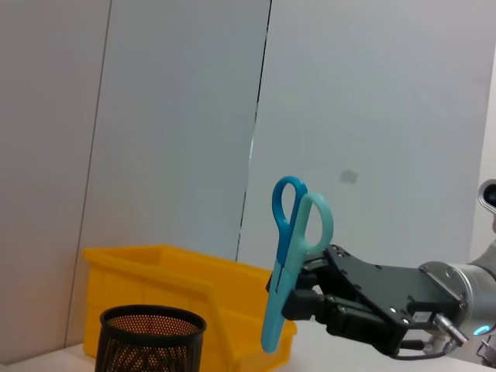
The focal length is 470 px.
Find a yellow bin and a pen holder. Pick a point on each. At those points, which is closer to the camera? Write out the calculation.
Yellow bin: pixel (228, 342), depth ≈ 43.3 cm
Pen holder: pixel (143, 337), depth ≈ 33.7 cm
Compare the depths: 33.7 < 43.3
Closer: pen holder
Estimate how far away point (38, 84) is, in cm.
50.5
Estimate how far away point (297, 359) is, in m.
0.642
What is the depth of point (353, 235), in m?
0.847
